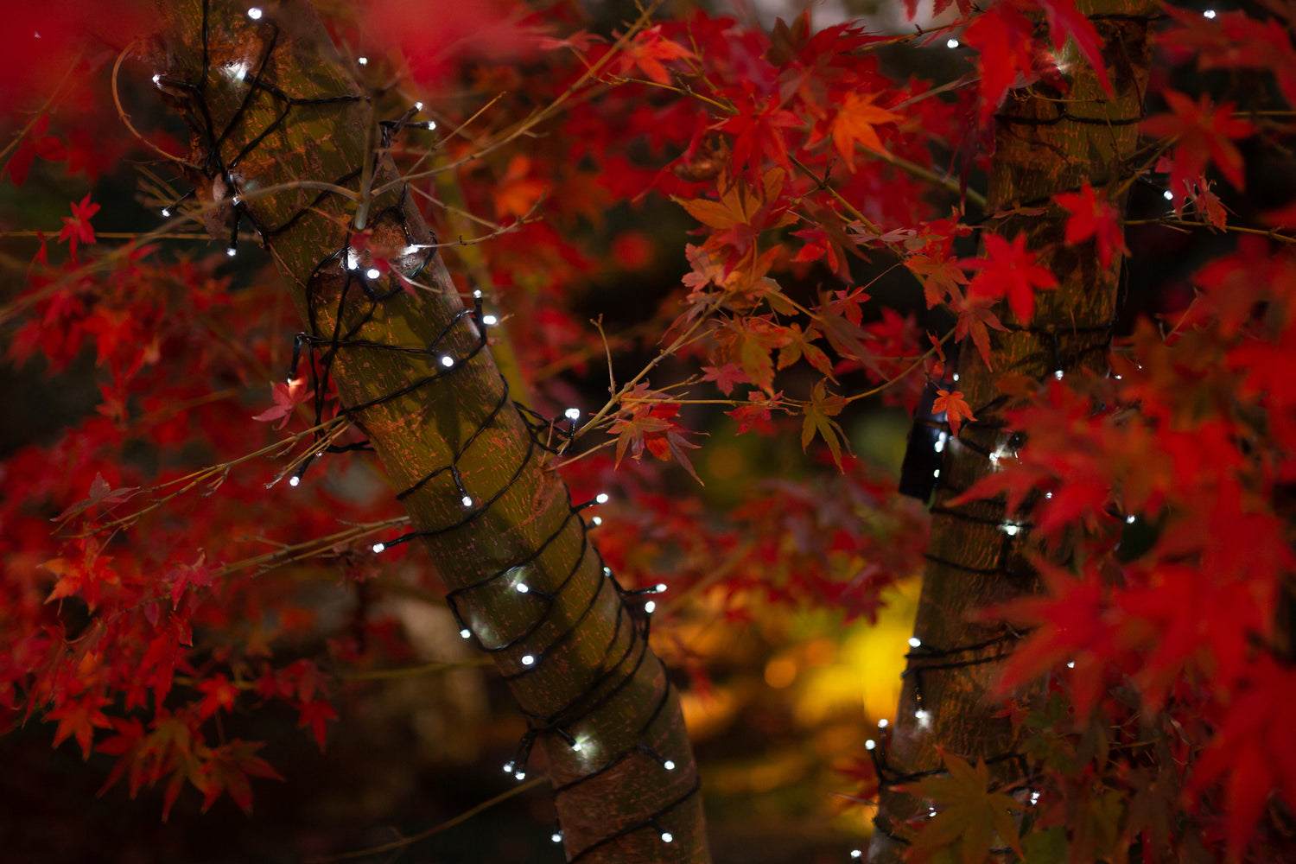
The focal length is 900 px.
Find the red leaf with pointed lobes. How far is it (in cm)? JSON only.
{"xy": [1199, 140], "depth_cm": 55.4}
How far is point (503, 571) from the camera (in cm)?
79.4
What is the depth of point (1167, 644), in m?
0.478
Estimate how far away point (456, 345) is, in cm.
76.6
